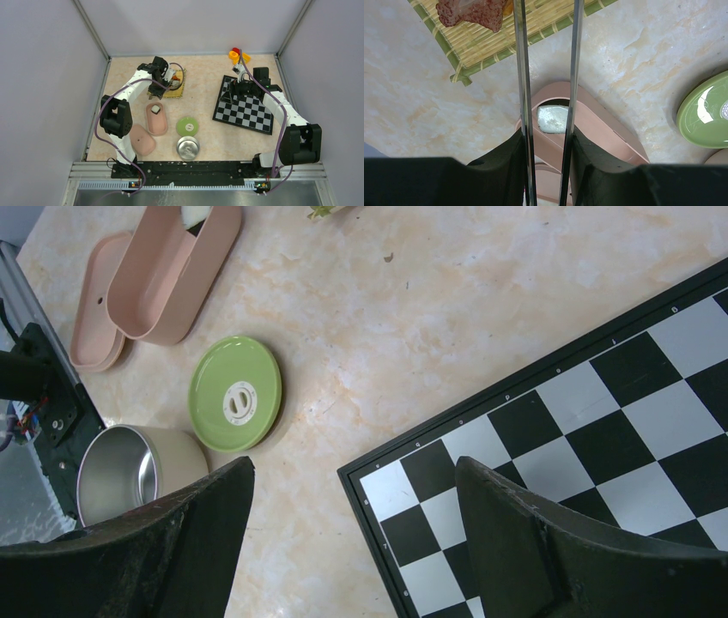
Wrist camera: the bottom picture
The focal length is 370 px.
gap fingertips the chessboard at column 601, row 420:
17.2 cm
